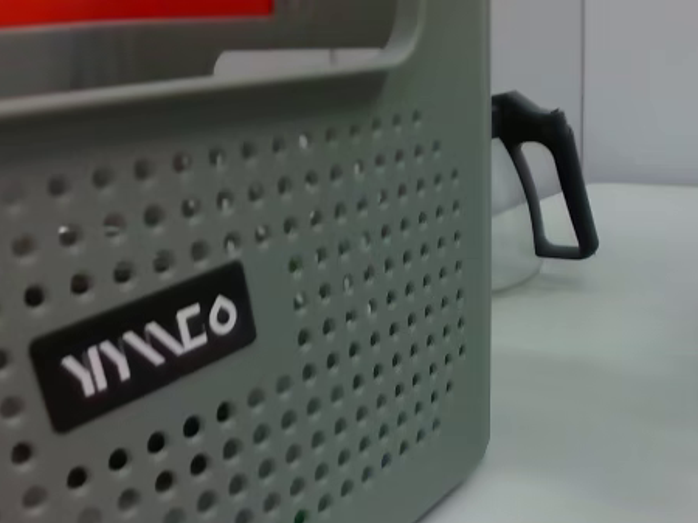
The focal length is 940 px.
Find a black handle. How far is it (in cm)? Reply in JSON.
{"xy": [520, 123], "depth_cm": 56.8}
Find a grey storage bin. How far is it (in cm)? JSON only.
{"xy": [230, 275], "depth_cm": 23.0}
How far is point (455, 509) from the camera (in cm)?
34.8
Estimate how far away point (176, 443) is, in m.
0.225
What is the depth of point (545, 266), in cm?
66.5
